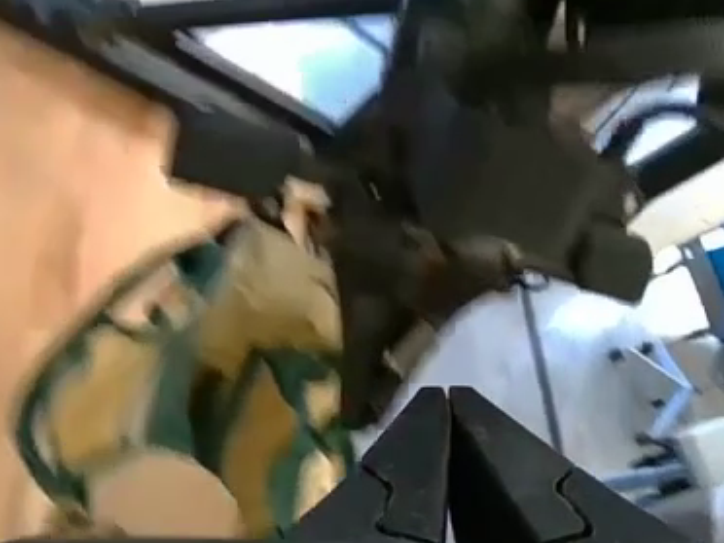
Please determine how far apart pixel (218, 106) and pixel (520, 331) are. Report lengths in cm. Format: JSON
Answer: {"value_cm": 204}
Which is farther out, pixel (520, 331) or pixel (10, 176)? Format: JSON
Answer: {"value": "pixel (520, 331)"}
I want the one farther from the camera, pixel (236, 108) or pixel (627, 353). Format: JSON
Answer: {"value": "pixel (627, 353)"}
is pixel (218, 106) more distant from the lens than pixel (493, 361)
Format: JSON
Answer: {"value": false}
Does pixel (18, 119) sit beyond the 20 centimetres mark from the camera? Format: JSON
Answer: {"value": true}
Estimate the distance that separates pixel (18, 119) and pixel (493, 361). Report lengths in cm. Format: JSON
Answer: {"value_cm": 192}
